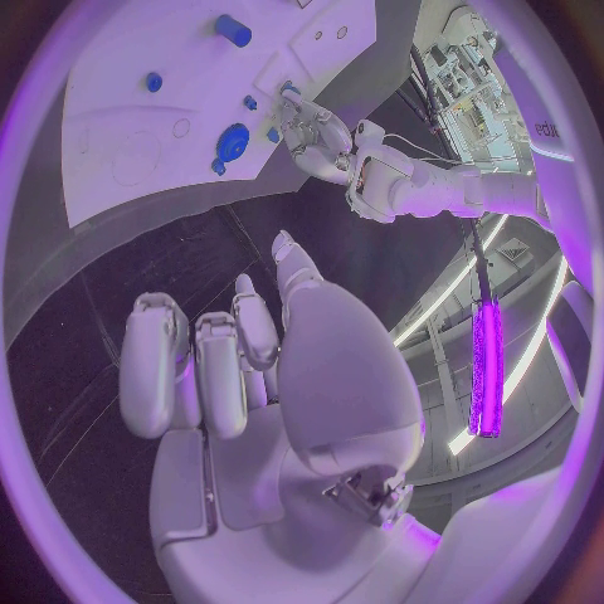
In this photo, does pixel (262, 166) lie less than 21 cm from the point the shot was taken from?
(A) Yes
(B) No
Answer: (B) No
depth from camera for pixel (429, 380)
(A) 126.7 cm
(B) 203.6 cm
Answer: (B) 203.6 cm
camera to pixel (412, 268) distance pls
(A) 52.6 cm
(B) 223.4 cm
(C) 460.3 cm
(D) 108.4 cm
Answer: (D) 108.4 cm
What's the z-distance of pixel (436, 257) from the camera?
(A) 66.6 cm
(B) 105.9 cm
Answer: (B) 105.9 cm
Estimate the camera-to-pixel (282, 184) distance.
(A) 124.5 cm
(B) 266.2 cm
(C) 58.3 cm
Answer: (C) 58.3 cm
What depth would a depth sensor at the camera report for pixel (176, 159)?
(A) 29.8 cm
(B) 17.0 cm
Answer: (B) 17.0 cm
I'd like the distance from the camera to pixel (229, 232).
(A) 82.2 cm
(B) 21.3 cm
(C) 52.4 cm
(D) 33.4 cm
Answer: (A) 82.2 cm
